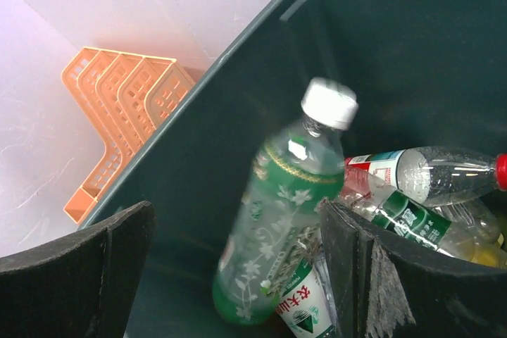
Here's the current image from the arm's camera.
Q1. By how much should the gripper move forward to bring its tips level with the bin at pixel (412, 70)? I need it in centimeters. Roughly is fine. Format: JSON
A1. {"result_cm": 16}

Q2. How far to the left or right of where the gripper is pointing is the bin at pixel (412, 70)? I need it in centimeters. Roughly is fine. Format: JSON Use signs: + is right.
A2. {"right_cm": 16}

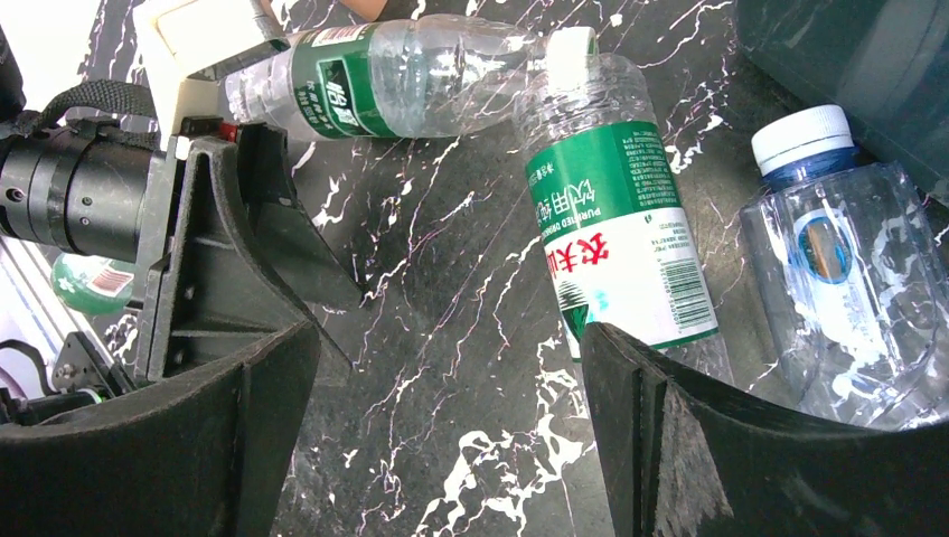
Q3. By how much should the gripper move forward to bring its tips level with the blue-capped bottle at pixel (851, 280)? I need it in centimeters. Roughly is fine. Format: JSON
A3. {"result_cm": 4}

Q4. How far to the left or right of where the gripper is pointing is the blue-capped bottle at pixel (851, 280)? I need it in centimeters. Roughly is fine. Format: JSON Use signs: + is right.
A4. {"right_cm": 16}

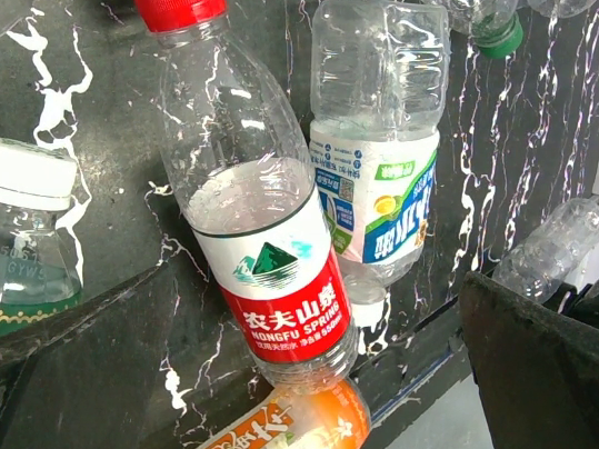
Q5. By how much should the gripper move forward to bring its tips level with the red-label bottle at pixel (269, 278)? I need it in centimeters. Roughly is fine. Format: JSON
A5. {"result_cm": 4}

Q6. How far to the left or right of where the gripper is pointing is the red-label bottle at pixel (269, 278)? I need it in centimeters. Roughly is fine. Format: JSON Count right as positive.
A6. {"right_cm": -2}

